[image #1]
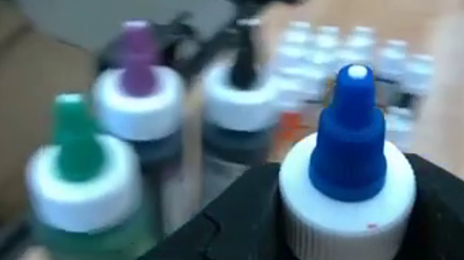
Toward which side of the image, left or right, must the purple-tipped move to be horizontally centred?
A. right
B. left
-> A. right
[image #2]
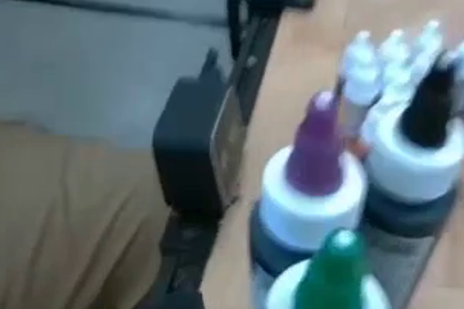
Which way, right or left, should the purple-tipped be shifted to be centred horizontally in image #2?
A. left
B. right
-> A. left
